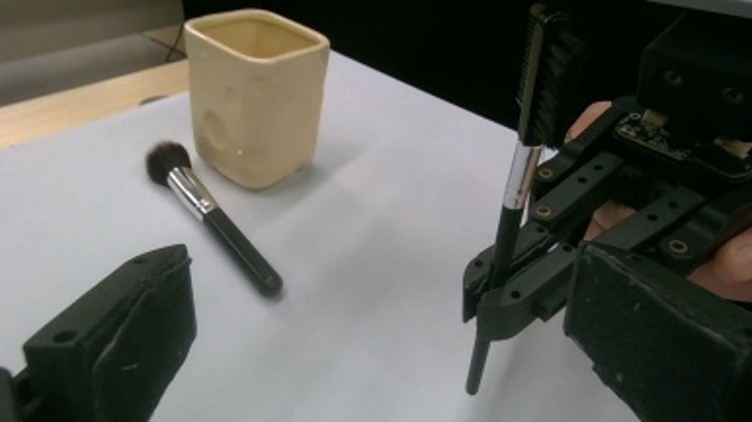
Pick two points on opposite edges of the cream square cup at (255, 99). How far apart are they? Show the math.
Actual span ≈ 9.6 cm
Opposite edges: (190, 99), (321, 99)
Apparent span = 321 − 190 = 131 px
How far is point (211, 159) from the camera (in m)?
0.34
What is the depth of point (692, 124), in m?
0.16
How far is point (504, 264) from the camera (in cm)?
14.1
